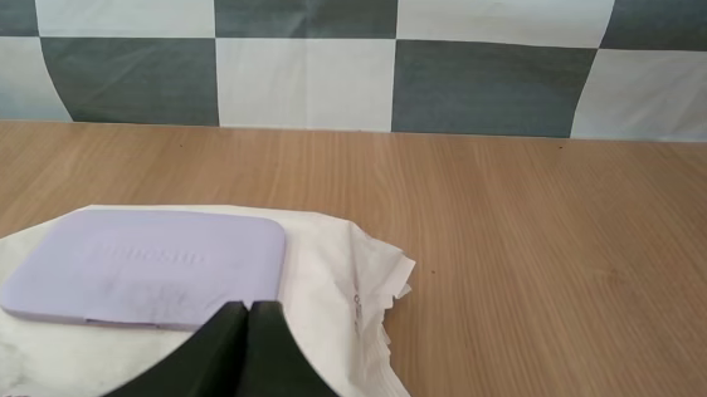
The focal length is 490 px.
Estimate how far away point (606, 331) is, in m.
0.257
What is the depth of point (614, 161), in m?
0.391
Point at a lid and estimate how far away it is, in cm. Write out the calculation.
Position in the image: (149, 268)
Endpoints: (22, 261), (281, 276)
Apparent size = sqrt((281 - 22)**2 + (276 - 261)**2) = 259 px
Physical size ~ 11.0 cm
Distance = focal length * physical size / apparent size = 490 * 11.0 / 259 = 20.8 cm
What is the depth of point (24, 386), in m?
0.167
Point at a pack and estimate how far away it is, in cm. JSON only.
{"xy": [330, 297], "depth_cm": 19.5}
